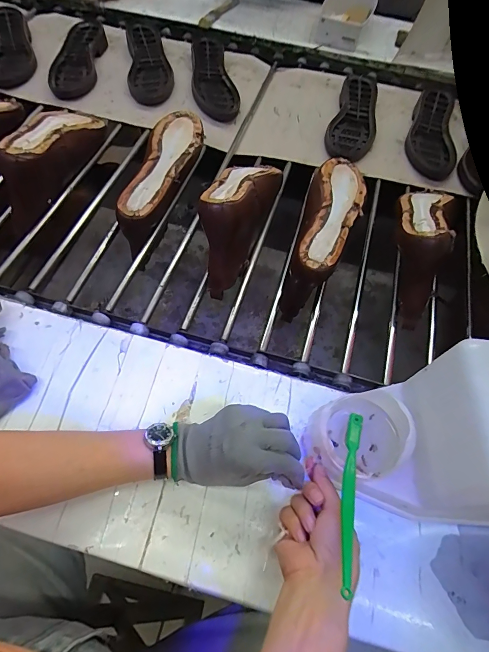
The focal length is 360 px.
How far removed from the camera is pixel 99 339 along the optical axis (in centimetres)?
45.4

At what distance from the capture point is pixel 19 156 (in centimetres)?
52.2

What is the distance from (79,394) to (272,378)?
229 mm

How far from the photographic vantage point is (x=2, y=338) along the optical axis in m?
0.44

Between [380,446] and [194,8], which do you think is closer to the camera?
[380,446]

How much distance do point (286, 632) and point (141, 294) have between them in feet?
1.96

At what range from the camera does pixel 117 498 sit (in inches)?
14.57

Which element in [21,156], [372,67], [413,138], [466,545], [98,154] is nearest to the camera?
[466,545]

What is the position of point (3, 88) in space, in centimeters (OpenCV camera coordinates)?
(-49.5, -48.8, 74.6)

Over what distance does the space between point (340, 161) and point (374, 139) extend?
19.9cm

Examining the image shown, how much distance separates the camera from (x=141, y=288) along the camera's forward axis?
0.73 metres

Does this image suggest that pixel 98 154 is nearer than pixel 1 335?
No

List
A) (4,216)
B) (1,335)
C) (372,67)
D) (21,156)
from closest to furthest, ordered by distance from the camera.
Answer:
1. (1,335)
2. (21,156)
3. (4,216)
4. (372,67)

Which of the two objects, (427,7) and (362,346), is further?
(427,7)

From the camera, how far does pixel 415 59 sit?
0.92 meters

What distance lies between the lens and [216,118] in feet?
2.50

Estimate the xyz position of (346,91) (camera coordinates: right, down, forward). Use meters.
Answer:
(0.228, -0.525, 0.812)

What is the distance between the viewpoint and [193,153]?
2.016 ft

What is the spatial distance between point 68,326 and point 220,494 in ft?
0.91

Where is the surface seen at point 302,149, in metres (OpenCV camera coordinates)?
(0.115, -0.348, 0.713)

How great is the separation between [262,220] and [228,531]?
1.471 feet

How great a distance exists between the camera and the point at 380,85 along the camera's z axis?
2.815ft

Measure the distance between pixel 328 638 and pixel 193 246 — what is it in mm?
680
